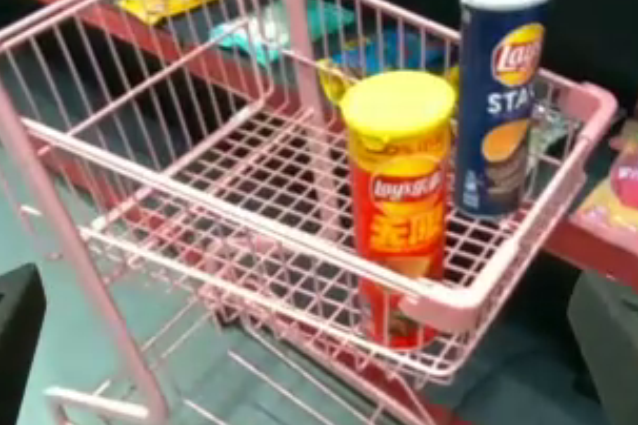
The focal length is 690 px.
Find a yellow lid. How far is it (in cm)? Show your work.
Location: (399, 102)
Edges: (340, 106), (453, 106)
Apparent size = 453 − 340 = 113 px
Physical size ≈ 6.9 cm
Depth = focal length × physical size / apparent size = 690 × 6.9 / 113 = 42.1 cm
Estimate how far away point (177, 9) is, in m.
1.124
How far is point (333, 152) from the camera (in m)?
0.853
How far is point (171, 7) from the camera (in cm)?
112.8
